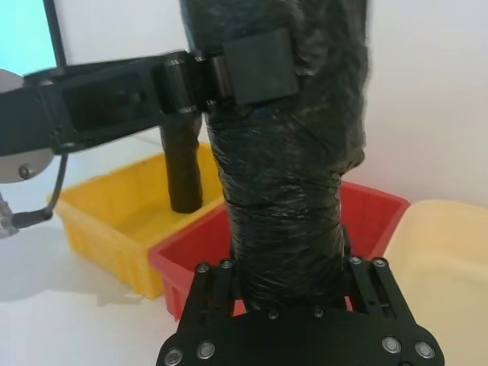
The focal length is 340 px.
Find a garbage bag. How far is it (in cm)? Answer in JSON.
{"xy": [285, 152], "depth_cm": 10.0}
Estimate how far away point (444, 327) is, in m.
0.304
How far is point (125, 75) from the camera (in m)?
0.092
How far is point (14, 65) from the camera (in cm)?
97.9
